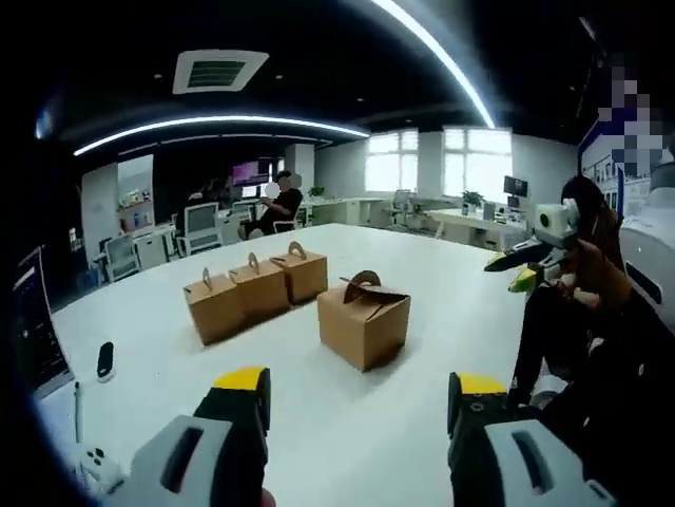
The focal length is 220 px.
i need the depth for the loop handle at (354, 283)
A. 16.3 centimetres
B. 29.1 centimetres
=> B.
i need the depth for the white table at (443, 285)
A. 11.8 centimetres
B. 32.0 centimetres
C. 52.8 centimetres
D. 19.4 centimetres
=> C.
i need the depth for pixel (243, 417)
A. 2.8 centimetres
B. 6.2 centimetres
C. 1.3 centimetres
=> B.
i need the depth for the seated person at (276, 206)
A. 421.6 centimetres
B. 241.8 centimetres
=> B.
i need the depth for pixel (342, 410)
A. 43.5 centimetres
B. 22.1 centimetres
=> B.
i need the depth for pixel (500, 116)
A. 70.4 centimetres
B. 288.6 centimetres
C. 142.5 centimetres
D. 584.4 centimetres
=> B.
